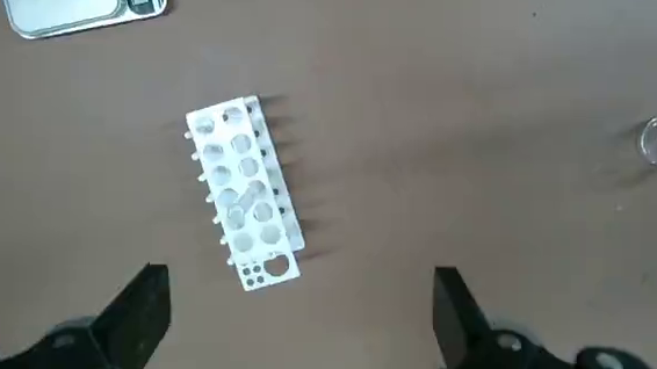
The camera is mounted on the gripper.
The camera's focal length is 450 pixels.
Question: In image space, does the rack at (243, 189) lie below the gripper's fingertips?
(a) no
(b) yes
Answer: a

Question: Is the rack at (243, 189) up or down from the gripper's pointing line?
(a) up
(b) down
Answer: b

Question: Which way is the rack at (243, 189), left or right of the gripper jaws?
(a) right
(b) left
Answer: b

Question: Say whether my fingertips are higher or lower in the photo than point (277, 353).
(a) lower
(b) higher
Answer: b

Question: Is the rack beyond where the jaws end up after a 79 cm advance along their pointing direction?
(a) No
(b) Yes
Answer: a

